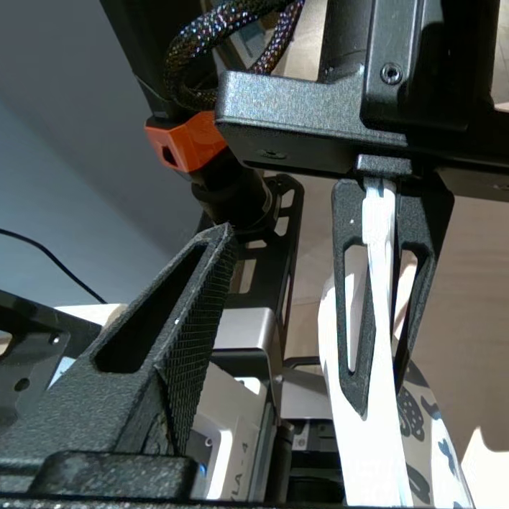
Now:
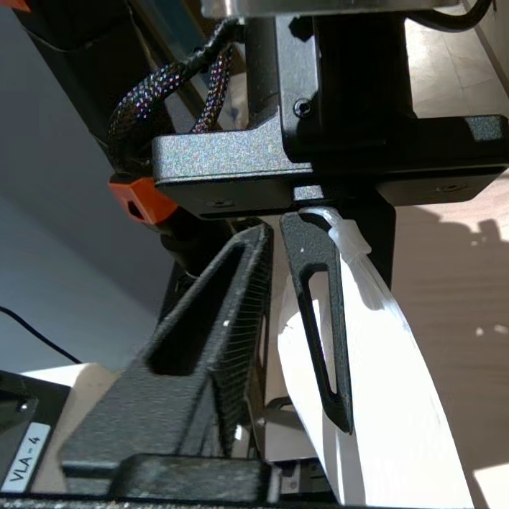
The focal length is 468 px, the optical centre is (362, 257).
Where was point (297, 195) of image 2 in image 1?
moved
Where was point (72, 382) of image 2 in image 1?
[103, 321]
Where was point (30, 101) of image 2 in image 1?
[68, 37]
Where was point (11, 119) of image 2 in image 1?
[48, 55]
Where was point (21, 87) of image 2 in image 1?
[60, 22]
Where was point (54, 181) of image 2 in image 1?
[88, 122]
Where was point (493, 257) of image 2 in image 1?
out of view
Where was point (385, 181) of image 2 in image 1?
moved
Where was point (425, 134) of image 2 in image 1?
moved
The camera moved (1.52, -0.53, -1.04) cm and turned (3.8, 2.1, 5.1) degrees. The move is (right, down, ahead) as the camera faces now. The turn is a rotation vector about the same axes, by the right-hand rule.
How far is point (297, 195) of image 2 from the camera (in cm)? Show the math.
In image 1: it moved, so can't triangulate
Estimated depth ≈ 15.4 cm
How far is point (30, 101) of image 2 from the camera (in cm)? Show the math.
In image 1: (68, 37)
Lens distortion: small
With the camera's turn undone = (68, 37) rotated by (-3.8, -2.1, -5.1) degrees = (35, 96)
Shift in x = 35 − 30 = 5 px, too small to triangulate
Estimated depth ≈ 85.4 cm
